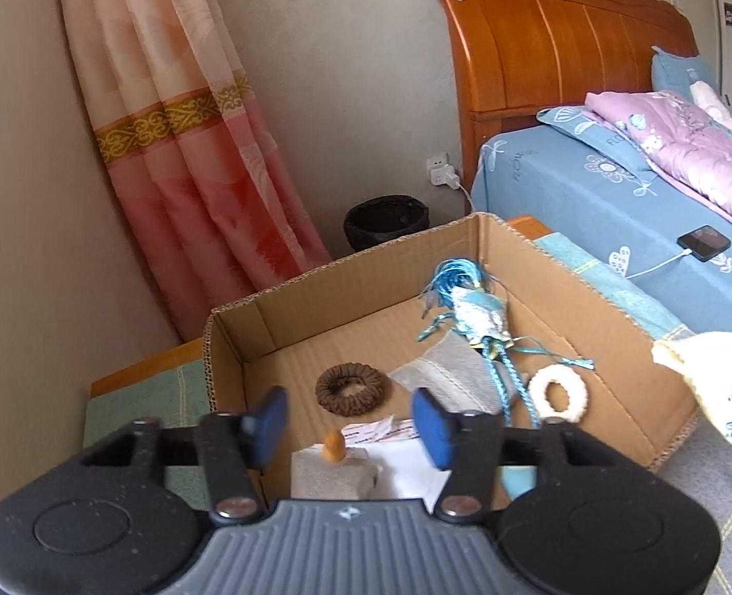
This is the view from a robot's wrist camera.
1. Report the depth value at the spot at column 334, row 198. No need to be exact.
About 45 inches from the camera.
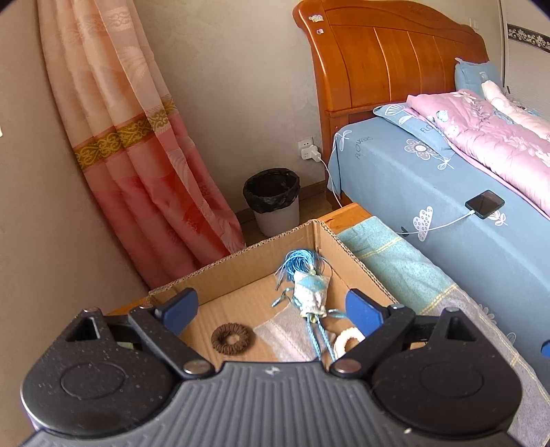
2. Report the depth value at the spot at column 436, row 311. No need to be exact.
About 11 inches from the camera.
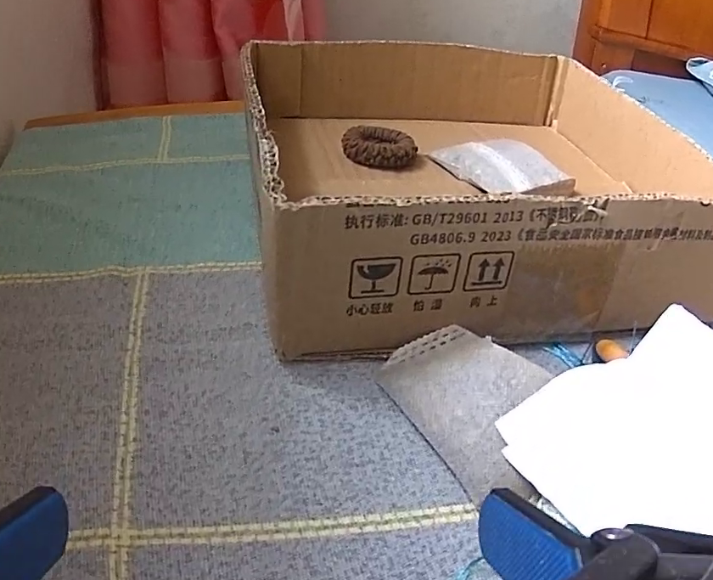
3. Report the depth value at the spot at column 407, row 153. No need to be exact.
About 15 inches from the camera.
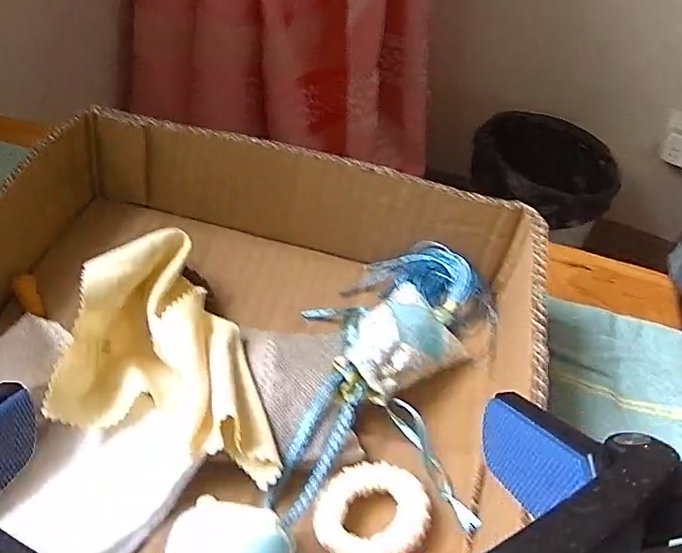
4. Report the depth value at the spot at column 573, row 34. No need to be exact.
About 42 inches from the camera.
